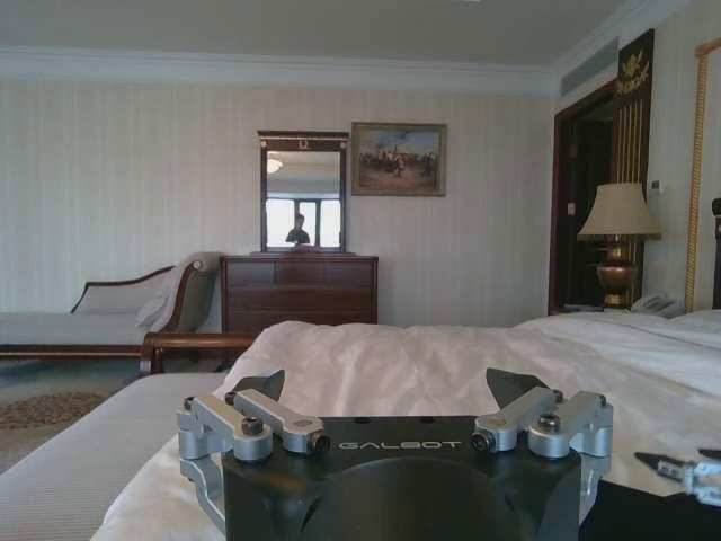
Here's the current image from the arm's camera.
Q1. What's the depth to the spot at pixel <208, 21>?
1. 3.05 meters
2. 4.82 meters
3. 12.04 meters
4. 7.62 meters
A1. 1

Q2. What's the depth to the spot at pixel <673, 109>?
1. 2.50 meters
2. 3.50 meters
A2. 1

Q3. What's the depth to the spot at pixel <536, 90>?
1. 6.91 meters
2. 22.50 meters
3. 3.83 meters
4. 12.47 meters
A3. 3

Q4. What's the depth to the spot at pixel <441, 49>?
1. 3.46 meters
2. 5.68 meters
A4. 1

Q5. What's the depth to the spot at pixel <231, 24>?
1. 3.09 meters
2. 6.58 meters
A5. 1

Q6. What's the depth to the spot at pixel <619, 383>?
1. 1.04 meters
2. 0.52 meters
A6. 1

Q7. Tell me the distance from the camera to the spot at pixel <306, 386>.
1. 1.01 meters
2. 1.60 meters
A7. 1

